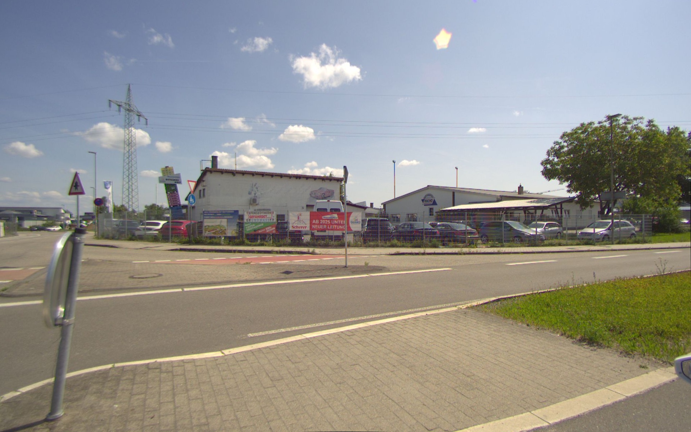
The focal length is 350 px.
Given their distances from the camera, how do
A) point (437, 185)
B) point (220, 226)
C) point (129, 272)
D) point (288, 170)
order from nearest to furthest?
1. point (129, 272)
2. point (220, 226)
3. point (288, 170)
4. point (437, 185)

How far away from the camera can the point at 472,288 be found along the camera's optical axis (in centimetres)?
752

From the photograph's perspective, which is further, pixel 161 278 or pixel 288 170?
pixel 288 170

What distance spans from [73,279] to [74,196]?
4.94 m

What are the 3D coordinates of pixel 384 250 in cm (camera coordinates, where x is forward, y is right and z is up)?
(1713, 177, -147)

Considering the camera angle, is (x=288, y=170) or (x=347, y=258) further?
(x=288, y=170)

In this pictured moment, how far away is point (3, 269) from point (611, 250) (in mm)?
23746

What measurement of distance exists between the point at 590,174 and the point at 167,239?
3539 centimetres

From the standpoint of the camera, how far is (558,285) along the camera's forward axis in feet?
23.6

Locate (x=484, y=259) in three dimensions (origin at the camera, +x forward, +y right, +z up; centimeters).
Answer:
(1297, 501, -145)

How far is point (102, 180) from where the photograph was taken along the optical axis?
4692 centimetres

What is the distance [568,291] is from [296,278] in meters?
5.67

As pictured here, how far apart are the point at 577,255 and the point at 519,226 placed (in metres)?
6.48

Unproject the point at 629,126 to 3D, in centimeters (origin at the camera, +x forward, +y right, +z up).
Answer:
(3425, 2723, 853)

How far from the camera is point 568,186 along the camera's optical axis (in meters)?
40.3

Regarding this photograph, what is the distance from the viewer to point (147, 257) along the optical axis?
1259 cm

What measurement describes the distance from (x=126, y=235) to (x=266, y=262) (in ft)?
57.5

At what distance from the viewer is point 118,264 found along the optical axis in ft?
33.8

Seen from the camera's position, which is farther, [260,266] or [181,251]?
[181,251]

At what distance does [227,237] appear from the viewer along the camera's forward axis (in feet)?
66.1

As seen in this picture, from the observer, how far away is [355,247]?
1790 cm

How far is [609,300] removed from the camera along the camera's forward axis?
595cm

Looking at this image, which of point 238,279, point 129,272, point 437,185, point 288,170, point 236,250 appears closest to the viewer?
point 238,279
